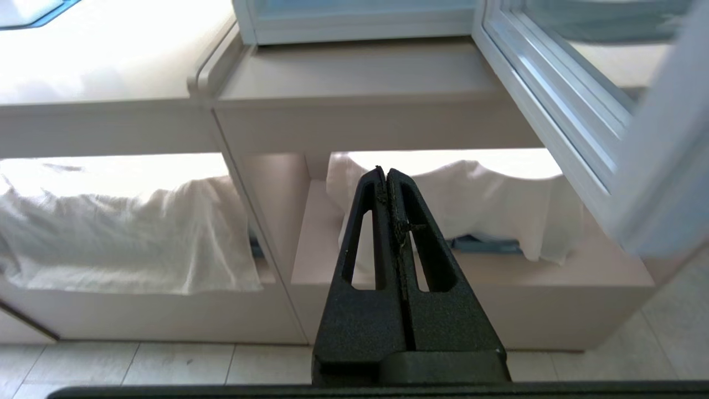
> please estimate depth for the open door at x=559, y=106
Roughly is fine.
About 31 centimeters.
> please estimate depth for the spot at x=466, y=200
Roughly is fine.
About 75 centimeters.
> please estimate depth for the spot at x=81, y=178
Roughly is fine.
About 87 centimeters.
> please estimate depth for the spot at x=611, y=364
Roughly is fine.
About 106 centimeters.
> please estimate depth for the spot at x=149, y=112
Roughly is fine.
About 50 centimeters.
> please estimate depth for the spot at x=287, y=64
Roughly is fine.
About 52 centimeters.
